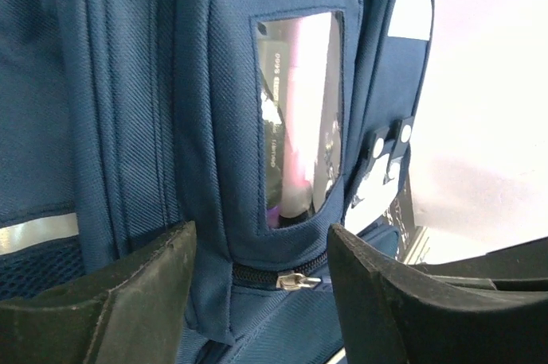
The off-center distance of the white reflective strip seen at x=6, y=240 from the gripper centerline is 0.086m left.
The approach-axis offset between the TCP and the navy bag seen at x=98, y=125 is 0.005m.
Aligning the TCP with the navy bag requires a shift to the left.
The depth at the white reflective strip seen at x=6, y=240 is 0.117m.
